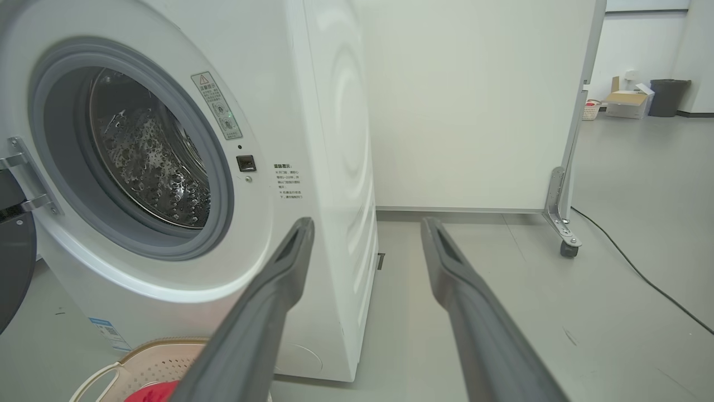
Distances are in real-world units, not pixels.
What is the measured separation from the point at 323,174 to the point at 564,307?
709mm

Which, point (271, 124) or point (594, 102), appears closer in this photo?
point (271, 124)

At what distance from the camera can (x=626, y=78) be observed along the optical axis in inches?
106.95

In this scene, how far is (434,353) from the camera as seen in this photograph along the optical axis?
606 mm

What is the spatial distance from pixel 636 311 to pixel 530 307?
0.804 feet

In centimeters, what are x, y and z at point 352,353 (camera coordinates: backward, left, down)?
(-52.7, 0.2, 25.4)

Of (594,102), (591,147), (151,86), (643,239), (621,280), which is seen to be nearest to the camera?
(151,86)

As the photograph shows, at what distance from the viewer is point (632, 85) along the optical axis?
107.79 inches

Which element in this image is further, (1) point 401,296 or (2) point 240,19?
(1) point 401,296

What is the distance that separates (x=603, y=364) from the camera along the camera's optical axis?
20.91 inches

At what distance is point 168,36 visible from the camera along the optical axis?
0.293m

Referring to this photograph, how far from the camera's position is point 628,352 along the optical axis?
546 millimetres

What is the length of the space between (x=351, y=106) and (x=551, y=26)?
2.120 feet

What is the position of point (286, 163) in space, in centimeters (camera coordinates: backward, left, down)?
(-32.2, 7.8, -6.9)

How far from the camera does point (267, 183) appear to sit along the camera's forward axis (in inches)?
14.03

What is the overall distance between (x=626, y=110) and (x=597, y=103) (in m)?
0.297

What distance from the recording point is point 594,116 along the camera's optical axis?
265.6 centimetres

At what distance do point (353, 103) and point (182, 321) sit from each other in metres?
0.527

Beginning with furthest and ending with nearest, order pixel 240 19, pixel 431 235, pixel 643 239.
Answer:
pixel 643 239, pixel 240 19, pixel 431 235

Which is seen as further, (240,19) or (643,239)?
(643,239)

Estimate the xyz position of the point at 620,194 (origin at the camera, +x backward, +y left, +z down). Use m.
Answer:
(-1.142, -1.166, -0.122)

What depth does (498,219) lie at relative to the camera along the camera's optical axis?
1.060m

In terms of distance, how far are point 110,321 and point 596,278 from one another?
1.219 metres
